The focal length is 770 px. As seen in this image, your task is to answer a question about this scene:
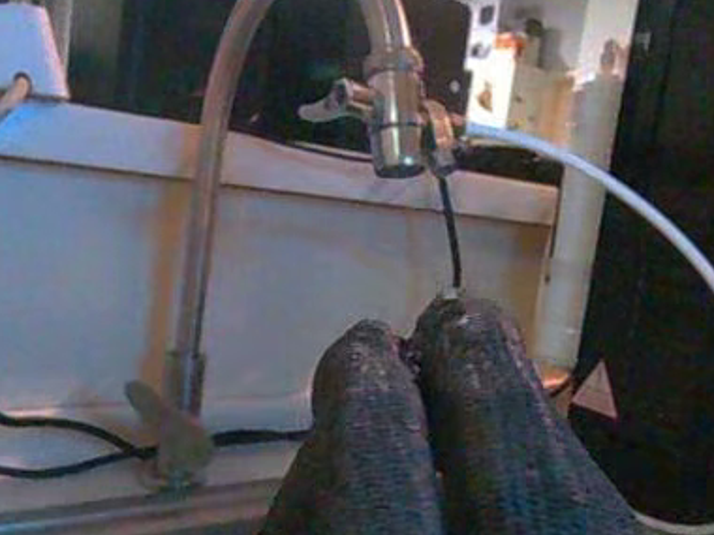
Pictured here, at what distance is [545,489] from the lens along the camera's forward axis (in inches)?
2.41

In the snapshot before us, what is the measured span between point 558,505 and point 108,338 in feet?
1.557

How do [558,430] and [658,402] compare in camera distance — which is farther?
[658,402]

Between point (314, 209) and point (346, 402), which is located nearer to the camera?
point (346, 402)

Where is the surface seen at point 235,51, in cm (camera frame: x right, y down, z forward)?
(-7.2, -12.7, 45.3)

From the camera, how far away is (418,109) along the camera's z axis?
1.123ft

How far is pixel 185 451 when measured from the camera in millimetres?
457

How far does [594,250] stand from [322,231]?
21.5 cm

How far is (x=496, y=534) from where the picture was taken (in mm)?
59

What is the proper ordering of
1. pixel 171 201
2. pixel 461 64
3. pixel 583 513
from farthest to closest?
1. pixel 461 64
2. pixel 171 201
3. pixel 583 513

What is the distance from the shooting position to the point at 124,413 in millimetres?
515

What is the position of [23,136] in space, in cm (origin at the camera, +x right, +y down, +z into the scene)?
(-19.2, -7.5, 43.6)

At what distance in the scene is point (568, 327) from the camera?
62.7cm

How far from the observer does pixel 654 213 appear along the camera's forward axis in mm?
392

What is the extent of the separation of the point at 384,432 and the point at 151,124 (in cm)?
44.3

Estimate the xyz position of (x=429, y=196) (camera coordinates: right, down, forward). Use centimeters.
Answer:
(5.9, -5.7, 62.8)

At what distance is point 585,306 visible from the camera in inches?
24.02

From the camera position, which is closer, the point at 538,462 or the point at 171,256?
the point at 538,462

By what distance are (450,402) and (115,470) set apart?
0.474 metres

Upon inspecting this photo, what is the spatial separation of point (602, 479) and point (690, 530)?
20.05 inches

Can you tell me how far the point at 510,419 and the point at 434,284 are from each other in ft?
1.974

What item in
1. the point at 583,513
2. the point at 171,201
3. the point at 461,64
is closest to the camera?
the point at 583,513

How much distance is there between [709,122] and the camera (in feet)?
1.703
